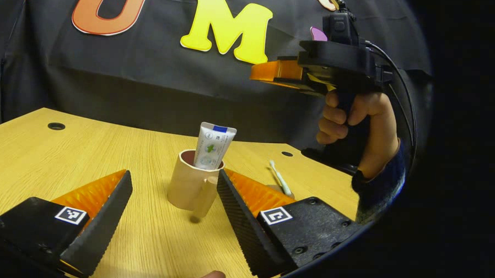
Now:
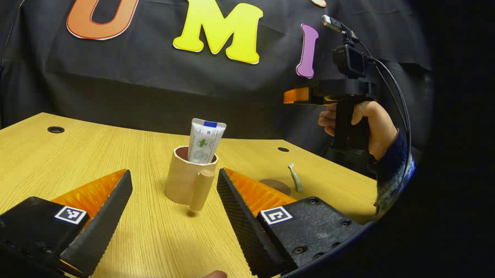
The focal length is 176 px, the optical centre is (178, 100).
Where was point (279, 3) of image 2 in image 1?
[289, 4]
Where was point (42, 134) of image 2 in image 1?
[42, 130]
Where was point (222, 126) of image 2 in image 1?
[232, 131]
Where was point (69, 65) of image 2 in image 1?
[72, 61]
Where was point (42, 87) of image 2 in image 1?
[44, 82]
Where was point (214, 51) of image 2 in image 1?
[222, 51]
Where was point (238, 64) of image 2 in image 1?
[246, 65]
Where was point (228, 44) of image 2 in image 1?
[236, 44]
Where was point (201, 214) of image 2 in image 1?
[204, 220]
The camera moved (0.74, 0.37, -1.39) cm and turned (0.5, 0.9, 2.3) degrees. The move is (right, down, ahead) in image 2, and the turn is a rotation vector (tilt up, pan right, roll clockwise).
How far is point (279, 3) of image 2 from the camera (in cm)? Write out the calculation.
Match in image 1: (289, 4)
Lens distortion: too large to triangulate
Depth ≈ 63.1 cm
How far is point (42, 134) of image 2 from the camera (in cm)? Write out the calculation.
Match in image 1: (42, 130)
Lens distortion: too large to triangulate
Depth ≈ 35.5 cm
